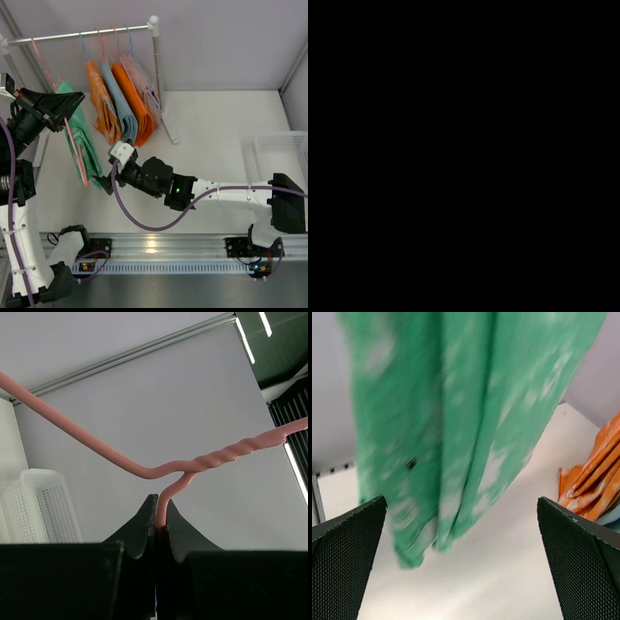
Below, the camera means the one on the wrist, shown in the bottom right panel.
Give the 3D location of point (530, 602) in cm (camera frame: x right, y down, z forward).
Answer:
(10.1, 21.5, 38.9)

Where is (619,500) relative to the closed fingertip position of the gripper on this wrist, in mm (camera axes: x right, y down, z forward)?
(229, 29, 215)

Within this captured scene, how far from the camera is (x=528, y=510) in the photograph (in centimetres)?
50.3

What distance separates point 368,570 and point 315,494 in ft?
1.466

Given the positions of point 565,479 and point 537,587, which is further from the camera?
point 565,479

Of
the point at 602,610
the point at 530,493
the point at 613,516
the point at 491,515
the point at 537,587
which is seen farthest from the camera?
the point at 530,493

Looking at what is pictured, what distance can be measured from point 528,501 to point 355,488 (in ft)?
1.158

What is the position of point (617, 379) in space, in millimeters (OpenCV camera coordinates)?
(379, -217, 623)

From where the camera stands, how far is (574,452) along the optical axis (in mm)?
624

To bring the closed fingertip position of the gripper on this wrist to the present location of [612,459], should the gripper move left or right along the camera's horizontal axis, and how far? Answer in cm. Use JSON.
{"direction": "right", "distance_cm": 21.7}

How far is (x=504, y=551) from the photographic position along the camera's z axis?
0.442 m

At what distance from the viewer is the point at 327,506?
473mm

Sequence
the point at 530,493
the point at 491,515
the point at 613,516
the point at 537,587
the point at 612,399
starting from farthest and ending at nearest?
the point at 612,399 > the point at 530,493 > the point at 491,515 > the point at 537,587 > the point at 613,516

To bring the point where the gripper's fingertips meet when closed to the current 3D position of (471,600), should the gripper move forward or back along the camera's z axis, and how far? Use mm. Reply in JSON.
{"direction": "forward", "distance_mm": 236}

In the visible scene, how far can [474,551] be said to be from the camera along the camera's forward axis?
0.437m

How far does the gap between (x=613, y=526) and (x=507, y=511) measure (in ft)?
0.607

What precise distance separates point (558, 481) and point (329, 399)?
19.86 inches

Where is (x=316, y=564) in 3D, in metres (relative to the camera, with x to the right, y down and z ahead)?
(-0.049, 0.032, 0.081)

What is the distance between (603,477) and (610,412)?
0.362 metres

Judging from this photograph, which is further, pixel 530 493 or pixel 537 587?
pixel 530 493

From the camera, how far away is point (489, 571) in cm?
41.7

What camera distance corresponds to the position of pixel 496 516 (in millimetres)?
487

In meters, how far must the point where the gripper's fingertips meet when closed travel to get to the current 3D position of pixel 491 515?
0.352

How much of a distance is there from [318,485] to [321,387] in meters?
0.193

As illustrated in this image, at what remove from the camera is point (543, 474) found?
22.47 inches

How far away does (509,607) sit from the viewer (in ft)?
1.254

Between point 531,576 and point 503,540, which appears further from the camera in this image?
point 503,540
